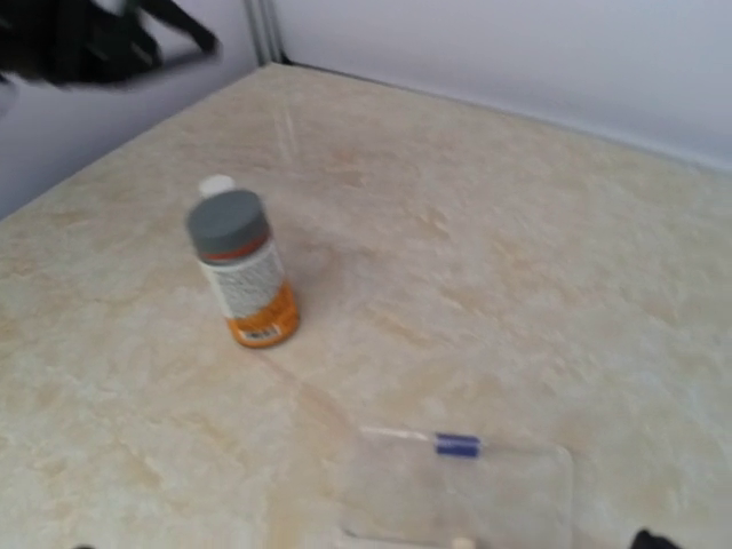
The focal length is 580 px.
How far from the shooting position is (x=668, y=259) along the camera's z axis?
43.0 cm

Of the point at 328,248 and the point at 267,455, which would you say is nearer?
the point at 267,455

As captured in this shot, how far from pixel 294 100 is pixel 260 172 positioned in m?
0.176

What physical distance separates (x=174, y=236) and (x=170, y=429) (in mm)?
228

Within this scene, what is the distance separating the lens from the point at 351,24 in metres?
0.772

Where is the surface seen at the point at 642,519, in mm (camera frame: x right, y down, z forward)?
(154, 133, 286)

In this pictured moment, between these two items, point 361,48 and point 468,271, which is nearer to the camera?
point 468,271

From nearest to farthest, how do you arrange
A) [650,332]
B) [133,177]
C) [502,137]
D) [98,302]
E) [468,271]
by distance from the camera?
[650,332]
[468,271]
[98,302]
[502,137]
[133,177]

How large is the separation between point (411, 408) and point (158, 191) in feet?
1.307

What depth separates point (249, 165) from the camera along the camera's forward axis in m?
0.628

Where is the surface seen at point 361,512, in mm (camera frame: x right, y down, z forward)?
(1, 134, 316)

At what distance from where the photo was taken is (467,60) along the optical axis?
67.8 centimetres

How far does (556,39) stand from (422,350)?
39.3 cm

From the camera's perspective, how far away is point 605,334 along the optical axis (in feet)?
1.265

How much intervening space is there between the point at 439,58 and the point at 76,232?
0.478 meters

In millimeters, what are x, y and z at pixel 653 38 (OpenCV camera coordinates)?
(286, -231, 509)

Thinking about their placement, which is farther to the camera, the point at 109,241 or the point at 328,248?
the point at 109,241

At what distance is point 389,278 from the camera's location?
1.507ft

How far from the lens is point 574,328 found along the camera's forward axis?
39.4cm

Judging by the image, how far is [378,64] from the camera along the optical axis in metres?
0.782

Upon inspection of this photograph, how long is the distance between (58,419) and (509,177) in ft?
1.443

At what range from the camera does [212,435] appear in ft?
1.213

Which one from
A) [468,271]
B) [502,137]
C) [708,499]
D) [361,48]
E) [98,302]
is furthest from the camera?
[361,48]
